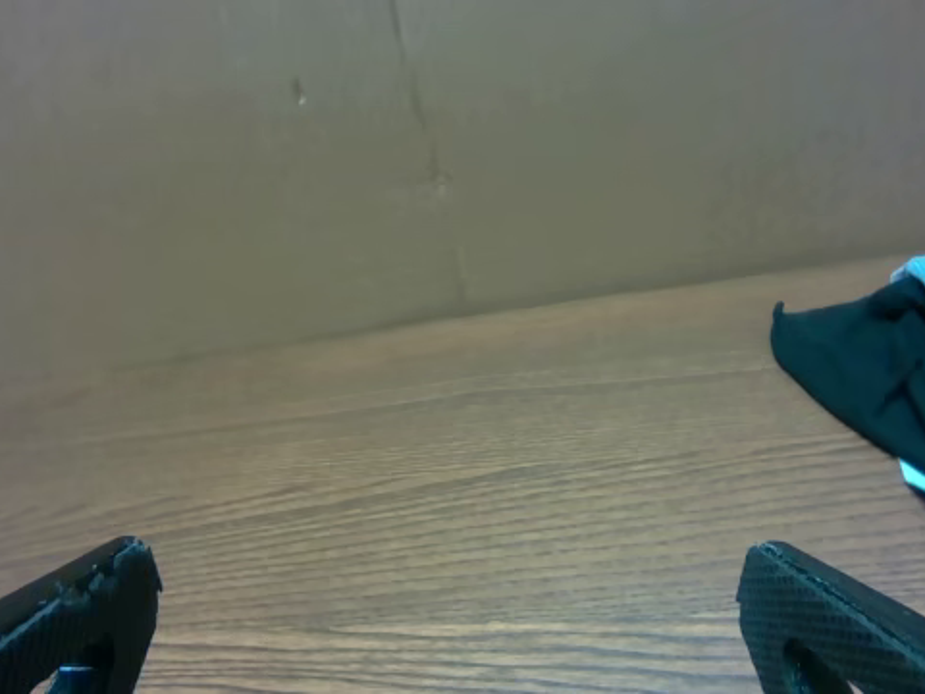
The sideways correction needed to align the end effector with the black cloth near (873, 353) is 282mm right.
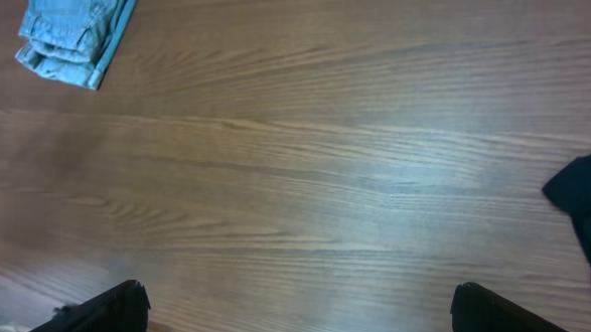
The sideways correction needed to align the end effector with the black cloth near (585, 190) is 305mm right.
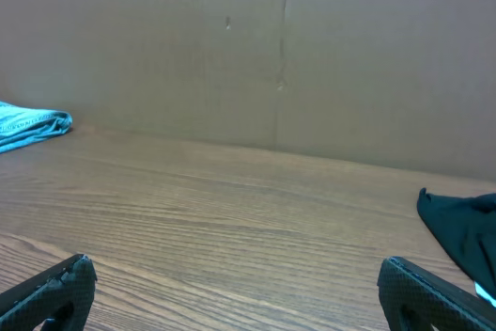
The sideways correction needed to align the end effector with the black cloth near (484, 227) is 323mm right.
